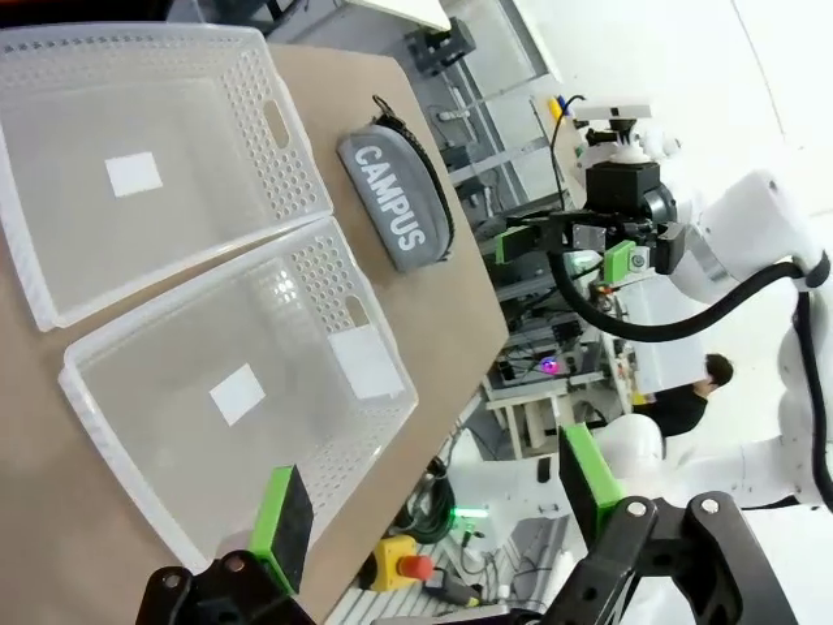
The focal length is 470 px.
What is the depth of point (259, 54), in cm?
39.5
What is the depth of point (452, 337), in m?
0.768
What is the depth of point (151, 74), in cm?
36.9
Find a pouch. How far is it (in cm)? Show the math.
Pixel: (397, 198)
Opposite edges: (368, 125), (437, 262)
Apparent size = sqrt((437 - 368)**2 + (262 - 125)**2) = 153 px
Physical size ~ 20.8 cm
Depth = focal length * physical size / apparent size = 470 * 20.8 / 153 = 63.9 cm
